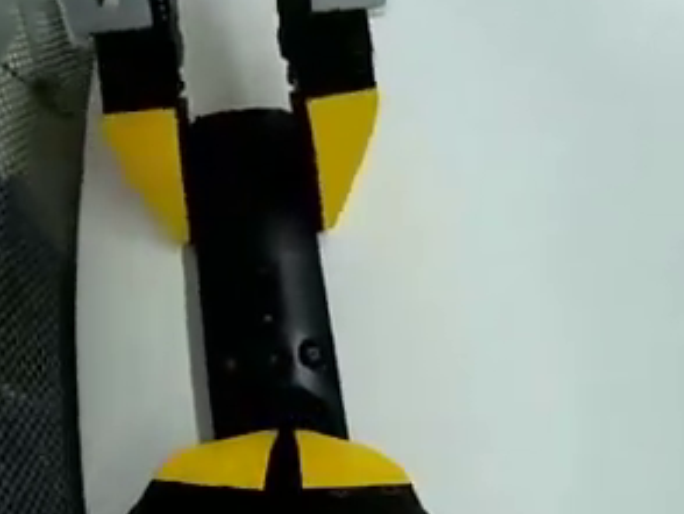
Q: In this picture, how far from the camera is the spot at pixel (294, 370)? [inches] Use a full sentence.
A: The spot at pixel (294, 370) lies at roughly 5.2 in from the camera.
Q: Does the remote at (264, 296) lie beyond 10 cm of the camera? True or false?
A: true
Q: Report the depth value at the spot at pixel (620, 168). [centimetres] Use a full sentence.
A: The camera sees the spot at pixel (620, 168) at a depth of 20.0 cm.
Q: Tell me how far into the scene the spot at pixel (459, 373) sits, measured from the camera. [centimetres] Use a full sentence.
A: From where the picture was taken, the spot at pixel (459, 373) is about 15.9 cm away.
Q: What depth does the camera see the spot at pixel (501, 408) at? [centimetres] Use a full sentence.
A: Relative to the camera, the spot at pixel (501, 408) sits at a depth of 15.7 cm.
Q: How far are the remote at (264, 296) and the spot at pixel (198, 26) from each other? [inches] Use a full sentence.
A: As the crow flies, the remote at (264, 296) to the spot at pixel (198, 26) is 5.0 in.
